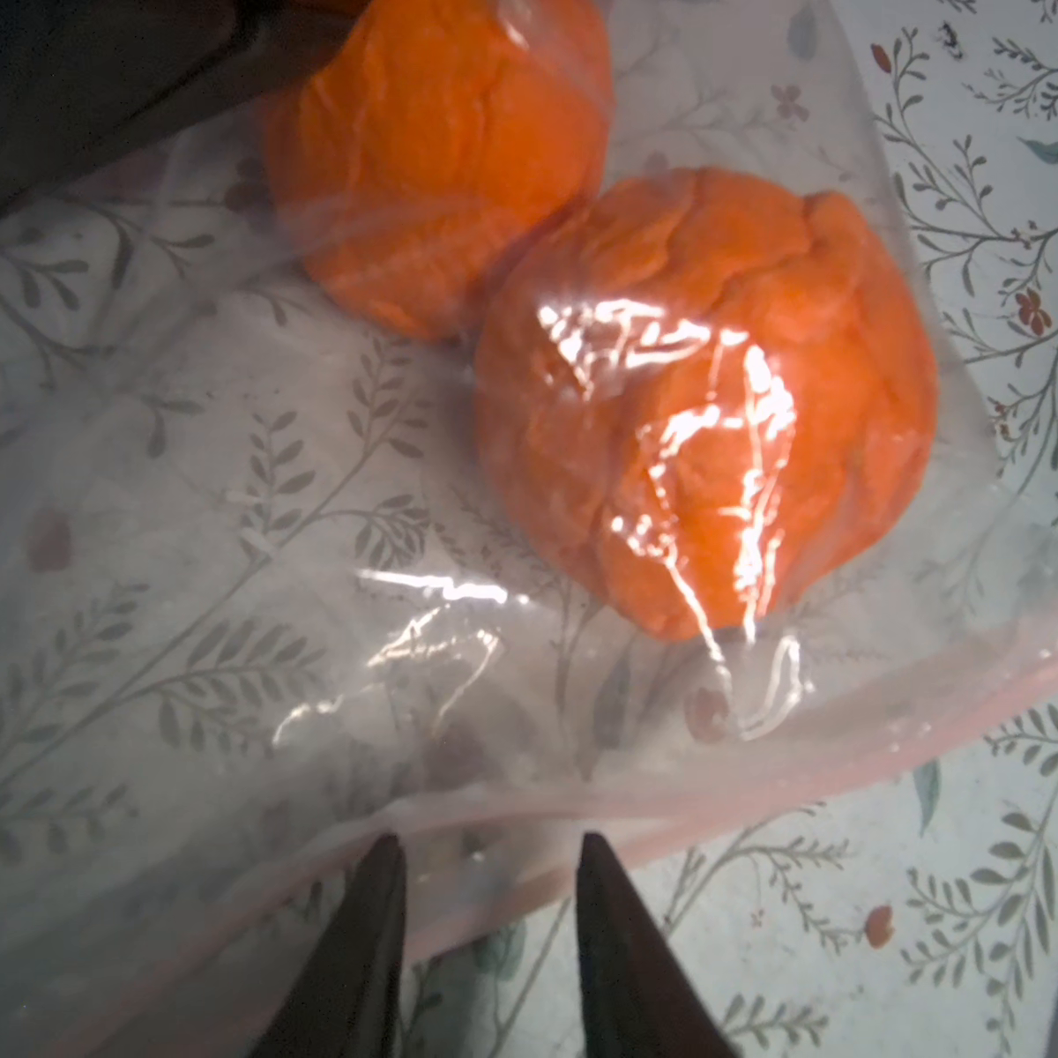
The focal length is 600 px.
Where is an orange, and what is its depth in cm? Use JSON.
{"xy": [707, 398], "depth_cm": 8.7}
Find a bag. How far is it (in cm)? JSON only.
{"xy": [108, 614], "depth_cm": 10.2}
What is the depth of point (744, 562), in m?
0.09
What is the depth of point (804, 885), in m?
0.13
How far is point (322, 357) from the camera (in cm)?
12.3
